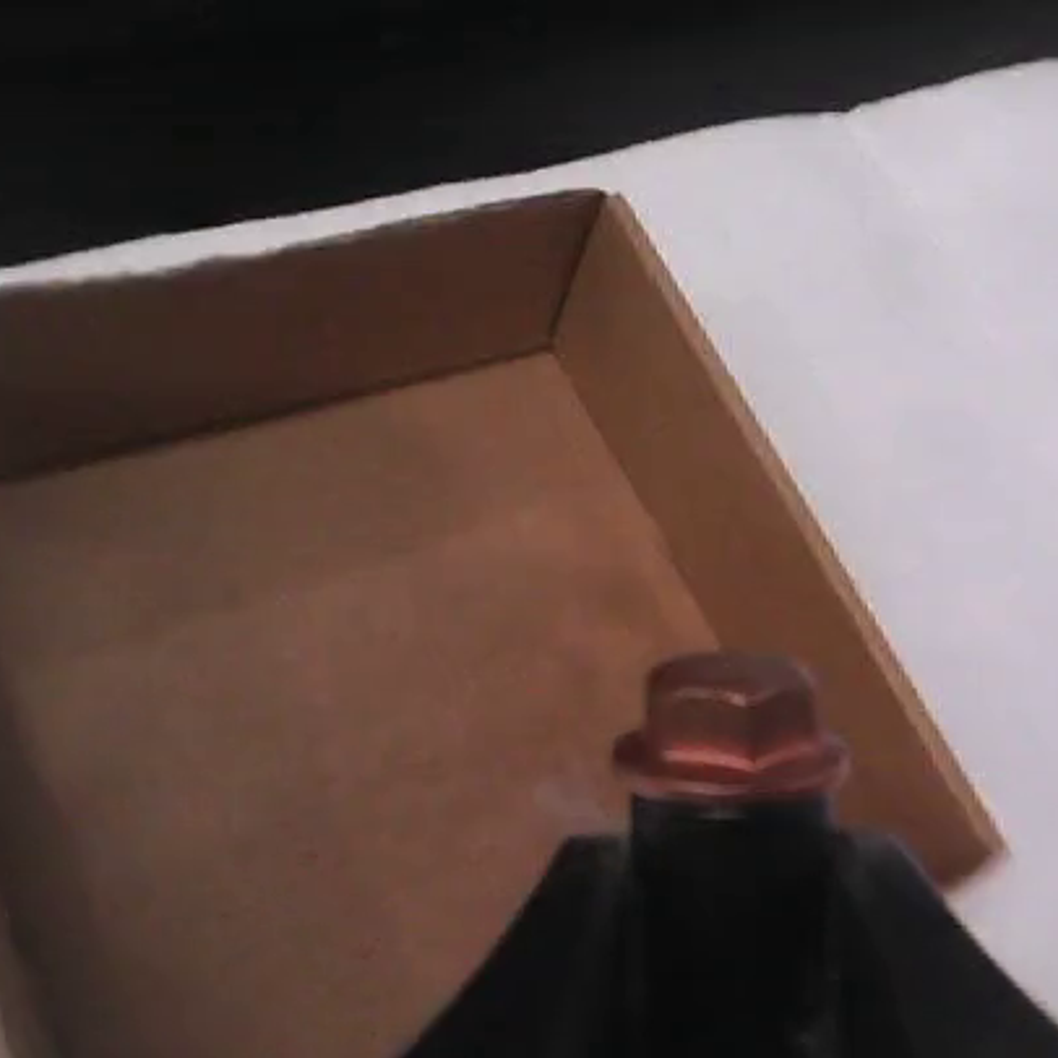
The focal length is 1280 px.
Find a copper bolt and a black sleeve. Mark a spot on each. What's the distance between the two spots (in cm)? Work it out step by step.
Copper bolt: pixel (728, 730), depth ≈ 10.2 cm
Black sleeve: pixel (728, 965), depth ≈ 10.3 cm
Gap in the image plane ≈ 1.9 cm
Depth gap = 10.3 − 10.2 = 0.1 cm
Distance = √(gap in the image plane² + depth gap²) = √(1.9² + 0.1²) = 1.9 cm
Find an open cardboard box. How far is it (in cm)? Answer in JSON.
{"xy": [272, 704], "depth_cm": 21.6}
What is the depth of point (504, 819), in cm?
22.0
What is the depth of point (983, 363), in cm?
29.6
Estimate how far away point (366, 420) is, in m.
0.242
